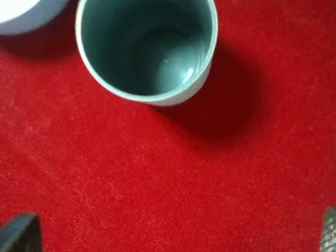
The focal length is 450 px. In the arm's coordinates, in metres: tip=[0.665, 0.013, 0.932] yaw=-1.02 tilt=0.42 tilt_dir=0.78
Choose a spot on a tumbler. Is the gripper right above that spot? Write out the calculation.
Tumbler: pixel (146, 43)
Going straight down, the gripper lands at: (197, 176)
Gap right in the picture ≈ -0.036 m
Gap up in the picture ≈ 0.095 m
Picture right, in the arm's axes = (cos(yaw), sin(yaw)) = (cos(-1.02), sin(-1.02)) = (0.523, -0.852)
Picture up, in the arm's axes = (-sin(yaw), cos(yaw)) = (0.852, 0.523)
Move = gap right · picture right + gap up · picture up = -0.036 · (0.523, -0.852) + 0.095 · (0.852, 0.523) = (0.062, 0.080) m
Goal = tip + move = (0.665, 0.013) + (0.062, 0.080) = (0.727, 0.093) m
Length of the move = √(0.062² + 0.080²) = 0.101 m
Lined up (within 0.02 m)? 0.101 ≥ 0.02, so no
